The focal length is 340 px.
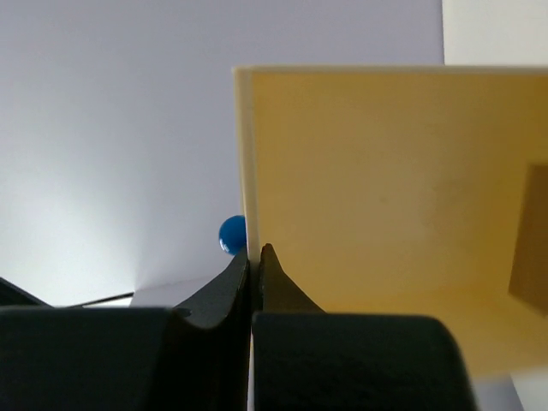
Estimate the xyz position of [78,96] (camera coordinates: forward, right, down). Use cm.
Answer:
(52.6, -30.8, -17.6)

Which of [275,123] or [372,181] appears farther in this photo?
[372,181]

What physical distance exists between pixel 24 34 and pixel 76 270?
1.992 feet

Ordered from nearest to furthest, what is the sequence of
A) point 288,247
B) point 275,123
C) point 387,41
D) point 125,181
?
point 275,123
point 288,247
point 387,41
point 125,181

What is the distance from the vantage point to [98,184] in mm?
656

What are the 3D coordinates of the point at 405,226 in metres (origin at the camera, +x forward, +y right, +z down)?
(0.208, 0.083, 0.012)

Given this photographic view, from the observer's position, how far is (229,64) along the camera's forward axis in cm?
48.9

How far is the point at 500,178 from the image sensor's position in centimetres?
21.3

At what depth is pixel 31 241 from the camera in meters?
0.799

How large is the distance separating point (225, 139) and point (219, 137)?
0.44 inches

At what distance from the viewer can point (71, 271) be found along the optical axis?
0.888 meters

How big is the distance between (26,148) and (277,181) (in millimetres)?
611

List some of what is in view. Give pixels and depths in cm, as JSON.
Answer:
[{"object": "flat pale tan board", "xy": [385, 205], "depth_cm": 20.1}, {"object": "small blue ball", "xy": [230, 233], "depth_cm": 15.4}]

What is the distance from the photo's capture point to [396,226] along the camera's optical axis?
206mm

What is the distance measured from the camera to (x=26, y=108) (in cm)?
53.8

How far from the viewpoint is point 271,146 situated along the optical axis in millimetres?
177

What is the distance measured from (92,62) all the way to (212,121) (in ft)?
0.631

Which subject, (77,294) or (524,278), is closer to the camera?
(524,278)
